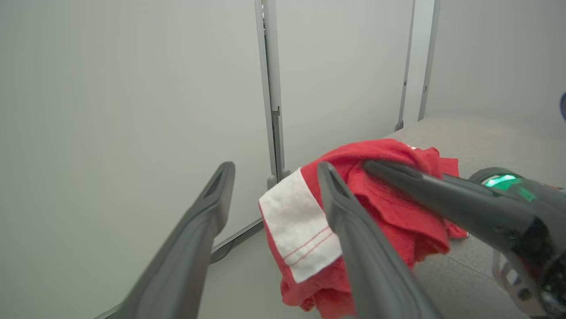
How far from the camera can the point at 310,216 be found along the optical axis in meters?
0.133

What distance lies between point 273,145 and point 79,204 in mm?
571

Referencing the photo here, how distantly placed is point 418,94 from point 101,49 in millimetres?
1403

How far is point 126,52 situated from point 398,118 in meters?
1.497

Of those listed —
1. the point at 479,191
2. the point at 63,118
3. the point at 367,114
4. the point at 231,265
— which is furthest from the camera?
the point at 367,114

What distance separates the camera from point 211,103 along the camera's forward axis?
624 mm

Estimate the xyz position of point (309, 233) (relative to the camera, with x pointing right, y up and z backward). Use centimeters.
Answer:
(1.6, -4.8, -13.0)

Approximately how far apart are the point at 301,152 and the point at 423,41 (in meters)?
0.906

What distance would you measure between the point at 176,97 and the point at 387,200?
577mm

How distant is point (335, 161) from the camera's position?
14.0 centimetres

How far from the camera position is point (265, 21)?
0.663 m

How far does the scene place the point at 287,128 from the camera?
0.839m

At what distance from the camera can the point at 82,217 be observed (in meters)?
0.491

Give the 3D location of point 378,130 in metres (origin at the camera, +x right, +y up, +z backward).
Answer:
(0.583, 0.137, -1.320)

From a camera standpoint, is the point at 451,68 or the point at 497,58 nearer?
the point at 497,58

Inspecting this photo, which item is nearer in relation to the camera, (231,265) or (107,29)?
(107,29)

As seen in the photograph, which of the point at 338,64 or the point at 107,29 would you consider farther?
the point at 338,64

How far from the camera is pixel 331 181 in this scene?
0.295 ft

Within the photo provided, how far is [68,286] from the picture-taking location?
50.2 cm

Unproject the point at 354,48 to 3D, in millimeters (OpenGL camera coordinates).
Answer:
(323, 471, -963)

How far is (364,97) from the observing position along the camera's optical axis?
1.119 m

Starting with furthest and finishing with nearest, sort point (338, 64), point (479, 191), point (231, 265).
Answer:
point (338, 64), point (231, 265), point (479, 191)

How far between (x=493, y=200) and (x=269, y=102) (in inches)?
27.54
